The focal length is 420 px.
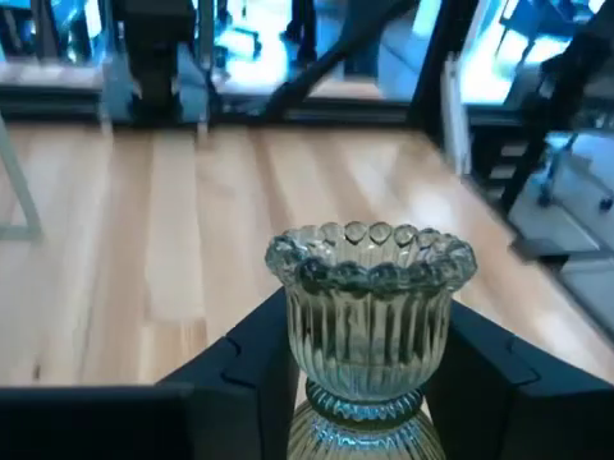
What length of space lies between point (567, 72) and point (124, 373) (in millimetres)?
697

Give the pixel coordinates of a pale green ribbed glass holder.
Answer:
(370, 313)

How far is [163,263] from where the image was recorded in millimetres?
346

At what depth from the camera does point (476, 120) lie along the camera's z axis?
62.0 centimetres

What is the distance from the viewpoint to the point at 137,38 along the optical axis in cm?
44.5

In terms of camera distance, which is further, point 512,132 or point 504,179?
point 504,179

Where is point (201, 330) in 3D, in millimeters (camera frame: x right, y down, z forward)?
(-76, 73, 300)

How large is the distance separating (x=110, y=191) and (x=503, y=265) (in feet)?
1.29

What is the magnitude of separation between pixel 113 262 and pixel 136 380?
11.3cm

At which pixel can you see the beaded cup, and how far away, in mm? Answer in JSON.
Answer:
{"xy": [307, 352], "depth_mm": 77}

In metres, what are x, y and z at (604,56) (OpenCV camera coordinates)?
(0.432, -0.252, 0.584)

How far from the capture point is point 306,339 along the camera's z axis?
3.00 inches

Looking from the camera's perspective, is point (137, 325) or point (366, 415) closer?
point (366, 415)

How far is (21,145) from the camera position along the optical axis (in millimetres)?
453

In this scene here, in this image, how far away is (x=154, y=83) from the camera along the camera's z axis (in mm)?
487

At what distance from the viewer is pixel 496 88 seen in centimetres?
68.1

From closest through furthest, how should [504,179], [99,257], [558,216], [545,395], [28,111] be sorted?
1. [545,395]
2. [99,257]
3. [28,111]
4. [504,179]
5. [558,216]

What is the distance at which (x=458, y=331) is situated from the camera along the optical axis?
7.6cm

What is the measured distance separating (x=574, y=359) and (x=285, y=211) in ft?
0.93
